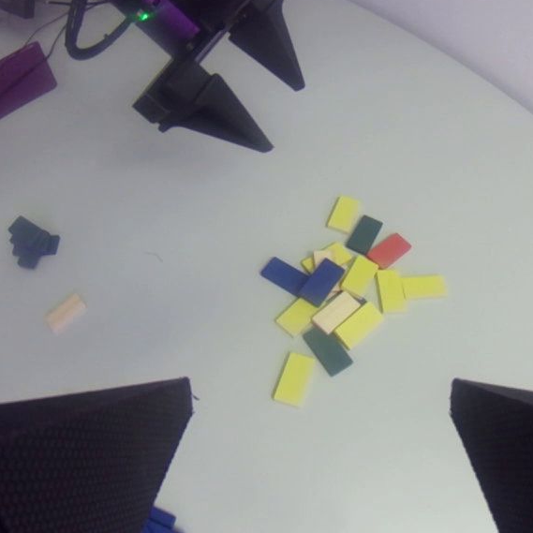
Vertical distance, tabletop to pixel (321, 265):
16 millimeters.
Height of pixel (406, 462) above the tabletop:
0 millimeters.
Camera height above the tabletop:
325 millimeters.
